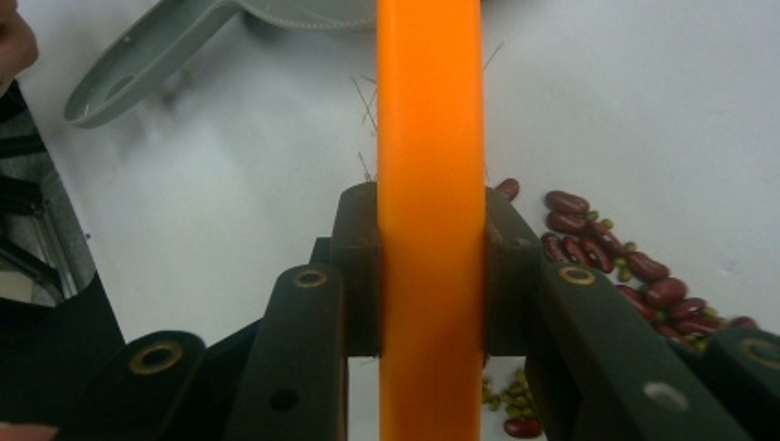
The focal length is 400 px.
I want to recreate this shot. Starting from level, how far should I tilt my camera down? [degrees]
71°
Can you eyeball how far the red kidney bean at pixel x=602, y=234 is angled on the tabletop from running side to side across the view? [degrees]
52°
